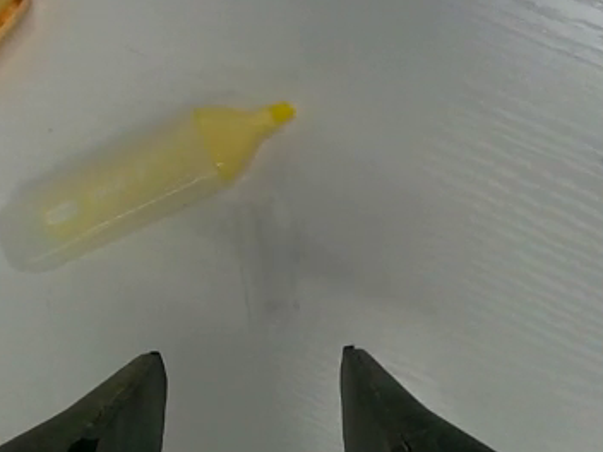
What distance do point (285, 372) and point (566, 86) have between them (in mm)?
114

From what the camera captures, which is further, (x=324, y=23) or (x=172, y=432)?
(x=172, y=432)

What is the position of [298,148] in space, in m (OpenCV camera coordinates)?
(-0.001, -0.022, 0.199)

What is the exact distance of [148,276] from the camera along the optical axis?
216mm

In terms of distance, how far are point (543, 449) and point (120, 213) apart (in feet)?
0.48

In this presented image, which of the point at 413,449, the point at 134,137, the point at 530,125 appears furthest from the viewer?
the point at 134,137

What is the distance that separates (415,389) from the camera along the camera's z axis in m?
0.20

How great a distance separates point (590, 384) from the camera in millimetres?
191

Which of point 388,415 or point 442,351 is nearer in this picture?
point 388,415

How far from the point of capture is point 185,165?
0.652 ft

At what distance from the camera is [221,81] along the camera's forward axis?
201 mm

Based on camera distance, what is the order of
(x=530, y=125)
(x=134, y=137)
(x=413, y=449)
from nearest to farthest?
(x=413, y=449) → (x=530, y=125) → (x=134, y=137)

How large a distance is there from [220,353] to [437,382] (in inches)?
2.69

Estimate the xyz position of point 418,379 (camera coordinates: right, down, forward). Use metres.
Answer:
(0.035, 0.046, 0.202)

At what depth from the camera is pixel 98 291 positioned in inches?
8.67

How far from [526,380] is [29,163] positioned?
0.552 feet

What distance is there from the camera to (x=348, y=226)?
0.655 ft

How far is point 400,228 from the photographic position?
197 mm

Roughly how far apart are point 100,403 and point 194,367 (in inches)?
4.38

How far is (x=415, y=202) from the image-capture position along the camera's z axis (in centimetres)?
19.5

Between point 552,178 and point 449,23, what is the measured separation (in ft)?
0.16

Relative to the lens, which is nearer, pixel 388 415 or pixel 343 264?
pixel 388 415

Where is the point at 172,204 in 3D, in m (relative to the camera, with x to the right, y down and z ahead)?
(-0.039, -0.006, 0.206)
